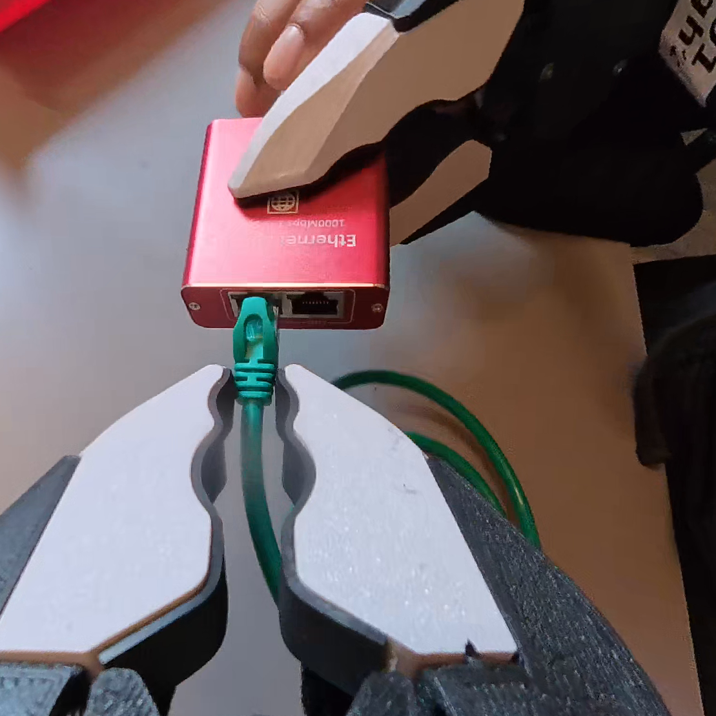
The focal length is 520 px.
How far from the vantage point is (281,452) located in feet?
0.713

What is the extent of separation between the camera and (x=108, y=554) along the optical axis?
6.7cm

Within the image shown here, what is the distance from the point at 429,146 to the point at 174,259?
0.387 ft

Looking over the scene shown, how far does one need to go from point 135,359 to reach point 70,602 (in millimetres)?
160

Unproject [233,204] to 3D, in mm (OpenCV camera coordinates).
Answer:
(-38, -44, 151)

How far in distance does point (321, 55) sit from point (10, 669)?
15.3cm

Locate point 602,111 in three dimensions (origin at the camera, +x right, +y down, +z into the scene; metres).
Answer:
(0.139, -0.145, 0.366)

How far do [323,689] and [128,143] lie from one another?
25.8 cm

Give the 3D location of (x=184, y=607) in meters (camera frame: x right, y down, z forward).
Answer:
(-0.023, 0.033, 0.063)

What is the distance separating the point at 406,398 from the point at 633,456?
0.413 ft

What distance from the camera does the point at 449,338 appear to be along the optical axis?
0.914ft

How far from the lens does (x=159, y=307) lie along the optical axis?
22.1 centimetres

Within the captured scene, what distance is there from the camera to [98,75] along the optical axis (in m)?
0.257

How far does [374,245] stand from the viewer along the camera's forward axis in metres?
0.149

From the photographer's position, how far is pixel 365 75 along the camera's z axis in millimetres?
141

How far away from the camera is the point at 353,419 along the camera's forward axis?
106 millimetres

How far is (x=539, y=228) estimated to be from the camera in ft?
1.096
